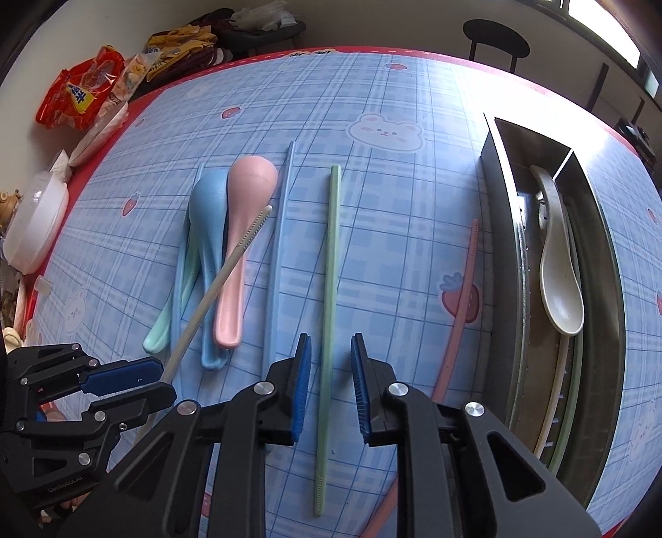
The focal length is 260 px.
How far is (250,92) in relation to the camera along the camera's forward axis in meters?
0.259

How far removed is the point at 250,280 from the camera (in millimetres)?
153

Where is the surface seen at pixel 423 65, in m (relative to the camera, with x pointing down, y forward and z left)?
(-0.294, 0.247, -0.132)

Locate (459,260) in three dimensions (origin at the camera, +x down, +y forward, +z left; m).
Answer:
(-0.009, 0.140, -0.078)

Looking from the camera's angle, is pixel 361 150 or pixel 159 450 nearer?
pixel 159 450

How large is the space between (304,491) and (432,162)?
0.236 m

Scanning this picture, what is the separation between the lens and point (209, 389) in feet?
0.427

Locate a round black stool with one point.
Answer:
(495, 35)

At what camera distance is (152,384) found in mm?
105

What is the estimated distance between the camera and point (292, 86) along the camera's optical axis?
0.248 m

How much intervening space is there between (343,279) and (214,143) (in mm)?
204

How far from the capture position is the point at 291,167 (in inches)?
7.22

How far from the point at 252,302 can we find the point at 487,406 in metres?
0.145

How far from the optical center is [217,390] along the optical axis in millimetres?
130

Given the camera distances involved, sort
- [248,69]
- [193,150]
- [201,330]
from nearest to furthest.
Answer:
1. [201,330]
2. [193,150]
3. [248,69]

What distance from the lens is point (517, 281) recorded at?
0.093 metres

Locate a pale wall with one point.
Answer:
(372, 20)

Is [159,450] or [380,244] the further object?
[380,244]

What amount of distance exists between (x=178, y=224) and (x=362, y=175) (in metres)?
0.153
